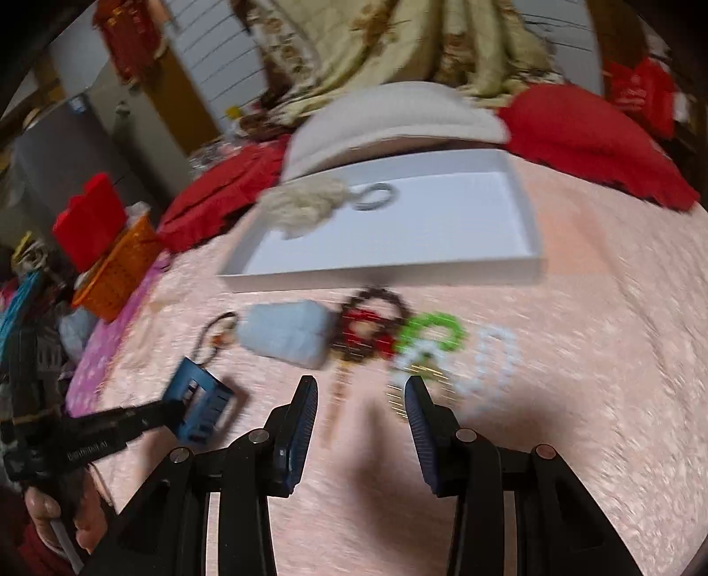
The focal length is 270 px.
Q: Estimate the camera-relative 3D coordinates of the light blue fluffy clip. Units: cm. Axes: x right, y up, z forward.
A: -4.6, -1.4, 19.6
